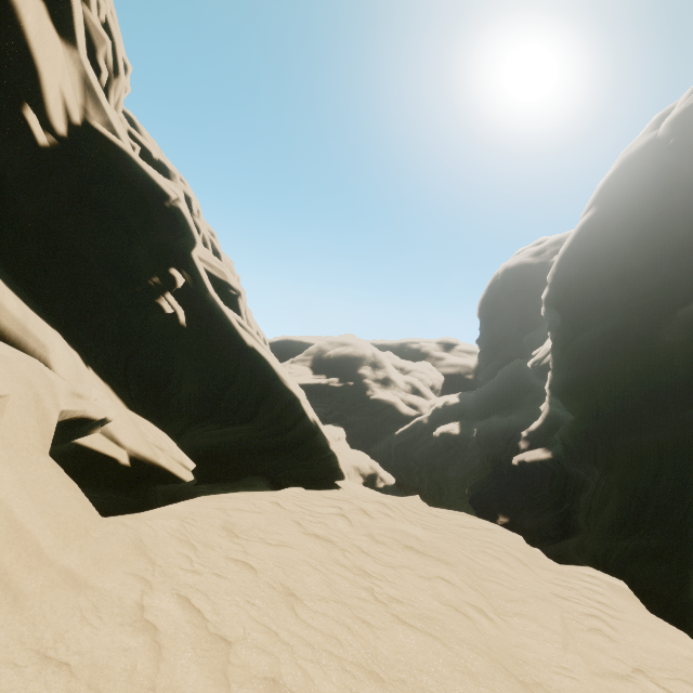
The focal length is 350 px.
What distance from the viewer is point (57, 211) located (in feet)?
27.7

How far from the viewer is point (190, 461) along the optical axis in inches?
372

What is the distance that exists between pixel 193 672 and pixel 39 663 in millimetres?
954

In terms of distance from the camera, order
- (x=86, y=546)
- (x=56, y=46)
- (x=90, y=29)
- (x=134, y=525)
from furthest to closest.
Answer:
1. (x=90, y=29)
2. (x=56, y=46)
3. (x=134, y=525)
4. (x=86, y=546)

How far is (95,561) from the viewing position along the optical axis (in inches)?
122

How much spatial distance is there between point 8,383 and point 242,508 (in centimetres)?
342

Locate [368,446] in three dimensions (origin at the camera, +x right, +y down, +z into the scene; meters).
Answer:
(4.48, 20.20, 69.88)

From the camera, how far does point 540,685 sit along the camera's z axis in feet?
11.6

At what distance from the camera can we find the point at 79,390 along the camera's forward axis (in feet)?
19.1

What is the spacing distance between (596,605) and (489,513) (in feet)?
111

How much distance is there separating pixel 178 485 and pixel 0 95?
10598 mm

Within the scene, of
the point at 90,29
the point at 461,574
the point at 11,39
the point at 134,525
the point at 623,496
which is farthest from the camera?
the point at 623,496

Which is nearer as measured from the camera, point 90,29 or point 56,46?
point 56,46

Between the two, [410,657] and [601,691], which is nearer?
[410,657]

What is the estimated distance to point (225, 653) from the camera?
2.66 metres

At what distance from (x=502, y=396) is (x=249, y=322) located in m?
46.9

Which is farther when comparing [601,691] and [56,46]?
[56,46]

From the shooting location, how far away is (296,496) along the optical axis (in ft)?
22.9

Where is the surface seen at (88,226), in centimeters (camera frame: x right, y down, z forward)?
(-654, -303, 878)

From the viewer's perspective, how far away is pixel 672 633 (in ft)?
17.1

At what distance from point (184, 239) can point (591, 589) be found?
13105 millimetres

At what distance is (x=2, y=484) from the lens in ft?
10.3

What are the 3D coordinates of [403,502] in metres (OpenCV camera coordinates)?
(1.28, 3.51, 7.77)
